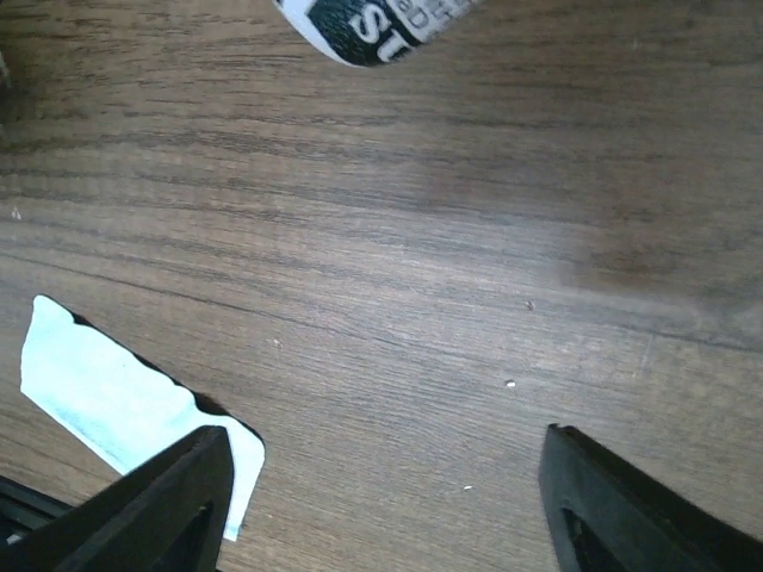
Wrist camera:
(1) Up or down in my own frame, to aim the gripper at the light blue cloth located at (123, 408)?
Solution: In the gripper's own frame, the vertical direction toward the light blue cloth located at (123, 408) is down.
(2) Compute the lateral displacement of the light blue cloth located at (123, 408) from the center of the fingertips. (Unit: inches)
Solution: Roughly 5.1 in to the left for the light blue cloth located at (123, 408).
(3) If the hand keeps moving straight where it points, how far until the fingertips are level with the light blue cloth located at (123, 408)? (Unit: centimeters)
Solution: About 10.6 cm.
